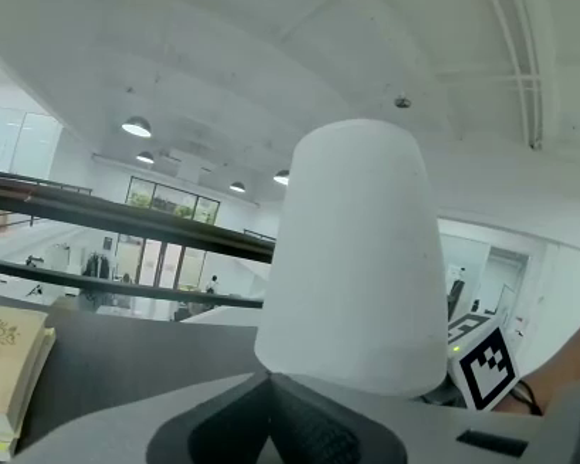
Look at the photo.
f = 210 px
Question: Range to the point at column 280, row 155?
Options: 6.05 m | 3.58 m
Answer: 6.05 m

Question: Range to the point at column 186, row 136?
Options: 13.26 m | 3.52 m | 8.52 m | 5.47 m
Answer: 5.47 m

Question: Range to the point at column 427, row 132?
Options: 0.78 m | 1.68 m | 3.62 m | 7.81 m
Answer: 3.62 m

Question: Range to the point at column 142, row 335?
Options: 0.24 m | 0.66 m | 0.40 m
Answer: 0.40 m

